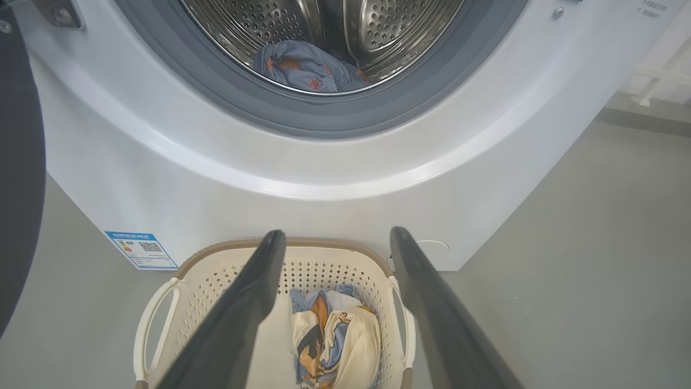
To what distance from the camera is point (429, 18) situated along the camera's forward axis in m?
0.491

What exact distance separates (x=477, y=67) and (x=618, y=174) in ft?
3.323

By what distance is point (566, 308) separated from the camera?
0.502 metres

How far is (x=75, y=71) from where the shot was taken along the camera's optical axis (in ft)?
0.696

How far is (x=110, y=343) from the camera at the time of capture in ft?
1.258

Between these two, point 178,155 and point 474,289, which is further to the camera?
point 474,289

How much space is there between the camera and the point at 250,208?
33.6 cm

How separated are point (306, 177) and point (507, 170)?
24.5 centimetres

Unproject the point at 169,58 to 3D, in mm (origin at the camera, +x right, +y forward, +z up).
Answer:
(-146, 219, 110)

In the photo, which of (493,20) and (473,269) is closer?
(493,20)

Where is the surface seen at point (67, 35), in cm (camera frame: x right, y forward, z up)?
(-21.8, 19.6, 12.2)

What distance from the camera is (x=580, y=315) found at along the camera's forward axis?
1.617 feet

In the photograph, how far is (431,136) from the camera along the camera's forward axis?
29.8 centimetres

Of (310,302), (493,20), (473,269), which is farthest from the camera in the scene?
(473,269)

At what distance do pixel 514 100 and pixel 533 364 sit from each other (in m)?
0.437

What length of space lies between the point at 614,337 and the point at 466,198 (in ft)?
1.497

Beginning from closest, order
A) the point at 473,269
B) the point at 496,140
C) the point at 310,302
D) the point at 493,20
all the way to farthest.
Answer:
the point at 493,20 < the point at 496,140 < the point at 310,302 < the point at 473,269

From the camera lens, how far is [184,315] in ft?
1.100

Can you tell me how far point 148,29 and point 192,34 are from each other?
0.048 meters

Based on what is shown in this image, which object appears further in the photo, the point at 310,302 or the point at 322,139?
the point at 310,302

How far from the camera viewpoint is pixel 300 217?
356mm

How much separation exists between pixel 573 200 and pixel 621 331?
364 millimetres

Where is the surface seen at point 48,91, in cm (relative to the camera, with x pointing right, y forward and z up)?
(-24.8, 20.9, 8.3)
